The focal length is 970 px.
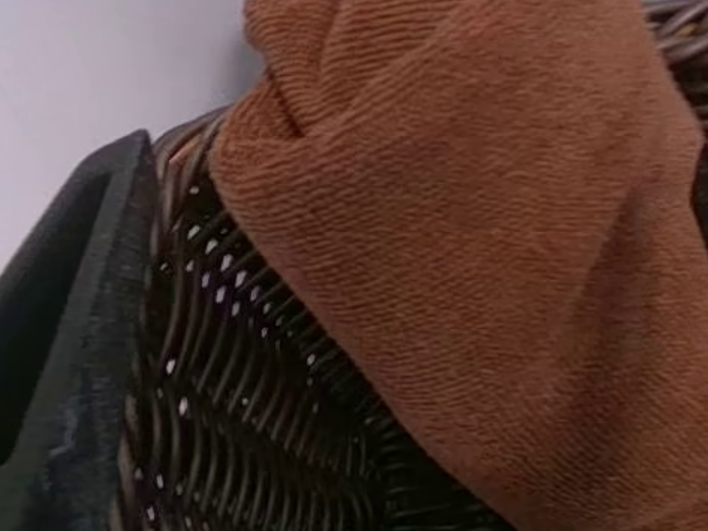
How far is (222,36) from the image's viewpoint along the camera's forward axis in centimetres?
21.0

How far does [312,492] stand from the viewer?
0.781 feet

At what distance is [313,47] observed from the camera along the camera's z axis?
0.182 meters

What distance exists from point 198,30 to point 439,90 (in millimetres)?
72

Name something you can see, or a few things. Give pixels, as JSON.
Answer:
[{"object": "rust-brown folded cloth", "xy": [491, 228]}]

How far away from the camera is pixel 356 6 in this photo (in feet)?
0.575

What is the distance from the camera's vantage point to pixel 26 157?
0.239m

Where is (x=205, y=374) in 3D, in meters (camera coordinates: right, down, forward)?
(-0.031, 0.022, 0.204)

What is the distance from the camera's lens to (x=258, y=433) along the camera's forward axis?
0.722ft

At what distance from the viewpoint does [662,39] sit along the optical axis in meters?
0.195

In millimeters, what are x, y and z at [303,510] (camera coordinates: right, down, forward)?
(-12, 57, 232)

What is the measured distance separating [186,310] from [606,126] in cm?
9.1

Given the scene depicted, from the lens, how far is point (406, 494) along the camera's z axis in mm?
267
